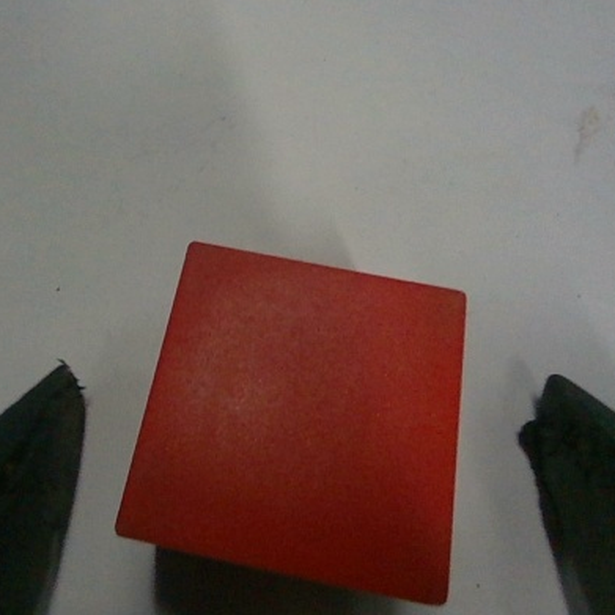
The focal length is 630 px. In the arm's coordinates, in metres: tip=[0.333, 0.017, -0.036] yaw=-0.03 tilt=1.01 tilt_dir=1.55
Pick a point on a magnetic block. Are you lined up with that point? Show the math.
Magnetic block: pixel (301, 419)
Spot straight below the gripper: (307, 394)
Gap right in the image ≈ -0.003 m
Gap up in the image ≈ -0.009 m
Image right, in the arm's axes = (cos(yaw), sin(yaw)) = (cos(-0.03), sin(-0.03)) = (1.000, -0.030)
Image up, in the arm's axes = (-sin(yaw), cos(yaw)) = (0.030, 1.000)
Move = gap right × image right + gap up × image up = -0.003 × (1.000, -0.030) + (-0.009) × (0.030, 1.000) = (-0.003, -0.009) m
New position = tip + move = (0.333, 0.017) + (-0.003, -0.009) = (0.330, 0.008) m
Distance to move = √((-0.003)² + (-0.009)²) = 0.009 m
Lined up (within 0.02 m)? 0.009 < 0.02, so yes
